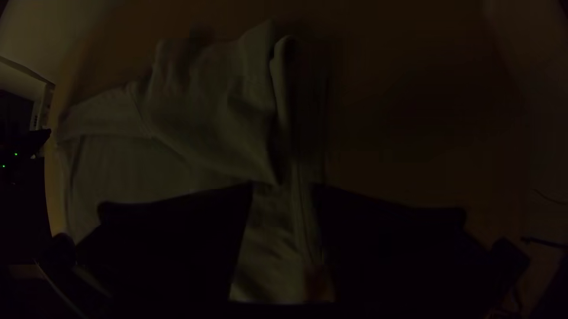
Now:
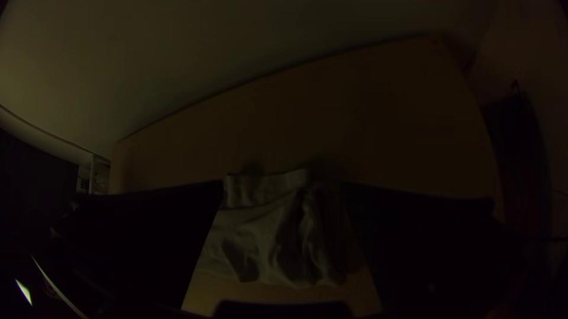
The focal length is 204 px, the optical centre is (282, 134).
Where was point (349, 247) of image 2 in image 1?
[339, 167]
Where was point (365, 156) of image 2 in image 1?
[366, 29]
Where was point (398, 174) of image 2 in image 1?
[414, 62]
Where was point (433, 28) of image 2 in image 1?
out of view
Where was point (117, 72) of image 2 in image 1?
out of view
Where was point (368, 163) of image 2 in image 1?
[370, 38]
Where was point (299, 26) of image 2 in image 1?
out of view
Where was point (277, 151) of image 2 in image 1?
[235, 16]
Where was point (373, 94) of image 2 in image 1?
out of view
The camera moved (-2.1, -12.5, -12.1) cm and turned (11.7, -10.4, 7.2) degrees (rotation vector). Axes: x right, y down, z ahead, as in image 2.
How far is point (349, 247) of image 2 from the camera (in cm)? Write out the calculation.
Match in image 1: (339, 167)
Lens distortion: too large to triangulate
Estimated depth ~ 27.2 cm
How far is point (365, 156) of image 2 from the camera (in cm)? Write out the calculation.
Match in image 1: (366, 29)
Lens distortion: too large to triangulate
Estimated depth ~ 31.2 cm
